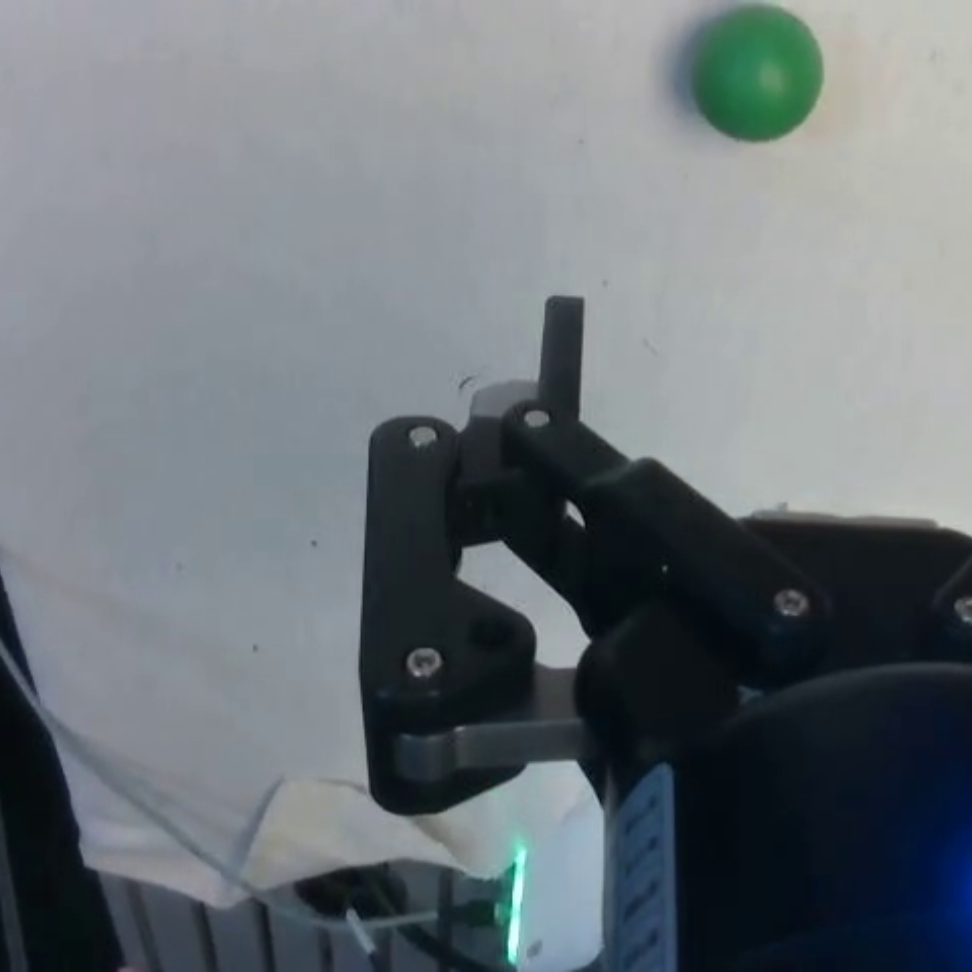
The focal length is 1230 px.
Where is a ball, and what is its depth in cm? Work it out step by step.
Pixel: (756, 69)
Edges: (693, 103), (816, 42)
Apparent size = √((816 − 693)² + (103 − 42)²) = 137 px
Physical size ≈ 4.4 cm
Distance = focal length × physical size / apparent size = 1230 × 4.4 / 137 = 39.5 cm
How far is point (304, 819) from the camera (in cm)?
73.0
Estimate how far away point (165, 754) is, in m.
0.71
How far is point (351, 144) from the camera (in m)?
0.46
